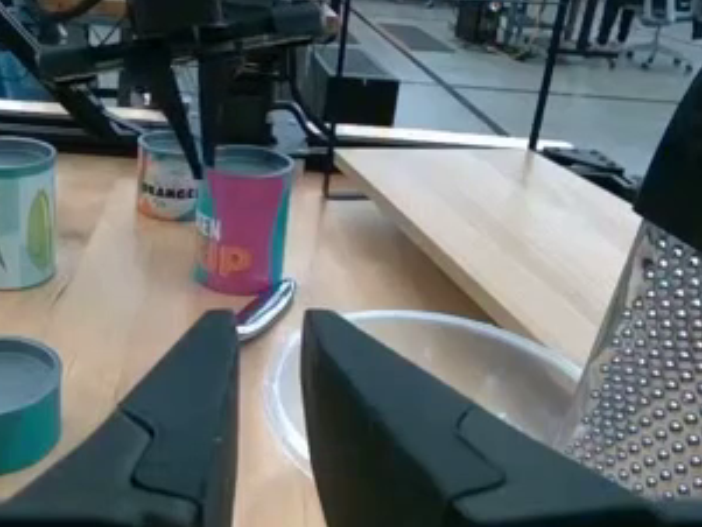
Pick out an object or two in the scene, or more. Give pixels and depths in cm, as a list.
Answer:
- pink-labelled can (243, 225): 47.9 cm

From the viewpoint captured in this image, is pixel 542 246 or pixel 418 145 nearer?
pixel 542 246

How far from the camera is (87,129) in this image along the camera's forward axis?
72.0 centimetres

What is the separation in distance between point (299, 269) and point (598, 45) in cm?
405.5

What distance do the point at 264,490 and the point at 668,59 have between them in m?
4.55

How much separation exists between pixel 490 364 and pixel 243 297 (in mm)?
173

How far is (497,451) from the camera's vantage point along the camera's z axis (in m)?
0.07

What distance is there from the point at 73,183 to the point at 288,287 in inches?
10.27

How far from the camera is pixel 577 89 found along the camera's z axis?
3.71 meters

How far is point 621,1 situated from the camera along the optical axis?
4.13m

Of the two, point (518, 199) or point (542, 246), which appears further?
point (518, 199)

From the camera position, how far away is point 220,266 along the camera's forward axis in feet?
1.62

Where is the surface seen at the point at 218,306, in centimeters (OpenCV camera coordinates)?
(-8.7, 2.8, 48.4)

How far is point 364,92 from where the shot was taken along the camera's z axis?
1.81m

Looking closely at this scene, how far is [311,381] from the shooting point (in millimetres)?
99

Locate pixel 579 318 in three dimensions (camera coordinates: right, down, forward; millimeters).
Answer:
(120, 29, 443)

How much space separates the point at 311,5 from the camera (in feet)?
1.55

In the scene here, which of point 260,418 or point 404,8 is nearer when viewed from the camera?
point 260,418
